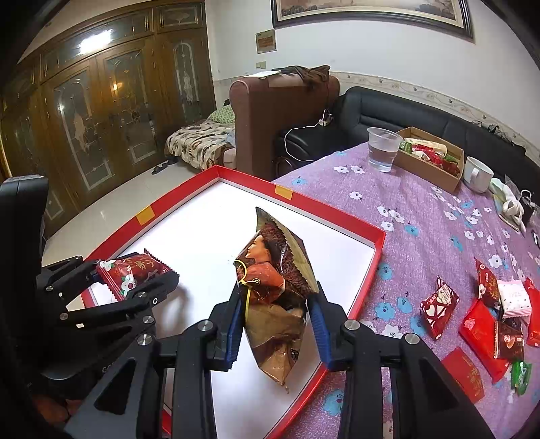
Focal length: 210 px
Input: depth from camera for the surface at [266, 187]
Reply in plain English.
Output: The surface at [266, 187] appears at a camera distance of 27.2 cm.
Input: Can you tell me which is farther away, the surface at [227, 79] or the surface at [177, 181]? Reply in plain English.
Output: Between the surface at [227, 79] and the surface at [177, 181], the more distant from the lens is the surface at [227, 79].
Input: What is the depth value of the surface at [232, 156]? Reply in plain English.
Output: From the viewpoint of this photo, the surface at [232, 156] is 143.8 cm away.
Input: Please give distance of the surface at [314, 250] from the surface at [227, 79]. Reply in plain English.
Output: As the crow flies, the surface at [314, 250] to the surface at [227, 79] is 316.8 cm.
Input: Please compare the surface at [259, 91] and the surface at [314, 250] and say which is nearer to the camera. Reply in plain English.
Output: Of the surface at [259, 91] and the surface at [314, 250], nearest the camera position is the surface at [314, 250].
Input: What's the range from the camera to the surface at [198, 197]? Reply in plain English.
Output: The distance between the lens and the surface at [198, 197] is 29.0 cm.
